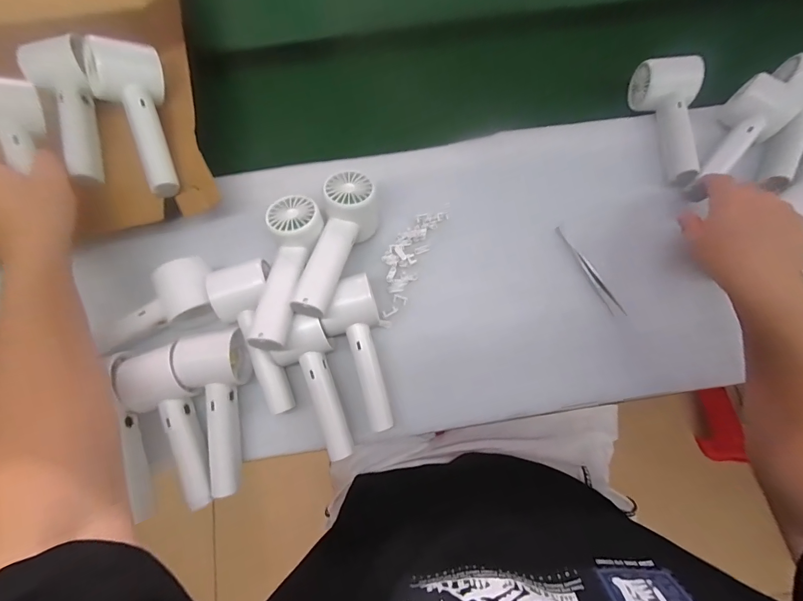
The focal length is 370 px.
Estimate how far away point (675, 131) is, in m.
0.412
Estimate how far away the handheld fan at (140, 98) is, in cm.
38.6
